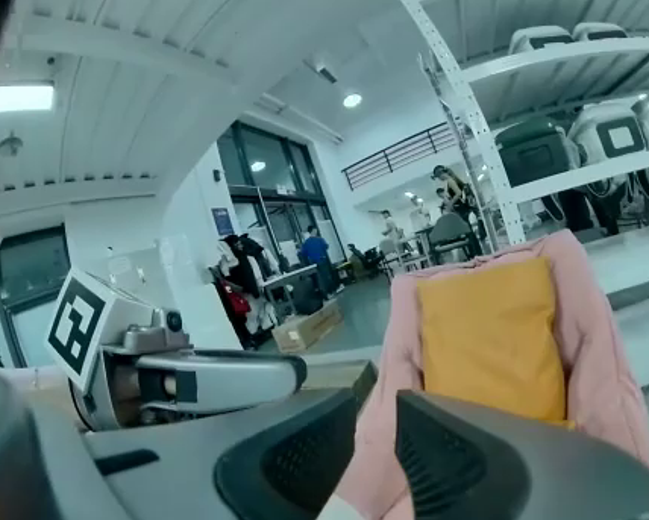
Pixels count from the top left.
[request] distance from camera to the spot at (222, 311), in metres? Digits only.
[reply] 2.57
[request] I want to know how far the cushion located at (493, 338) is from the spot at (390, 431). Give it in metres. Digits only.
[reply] 0.33
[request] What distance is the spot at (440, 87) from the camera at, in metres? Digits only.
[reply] 1.02
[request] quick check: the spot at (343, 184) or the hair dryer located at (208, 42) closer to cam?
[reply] hair dryer not visible
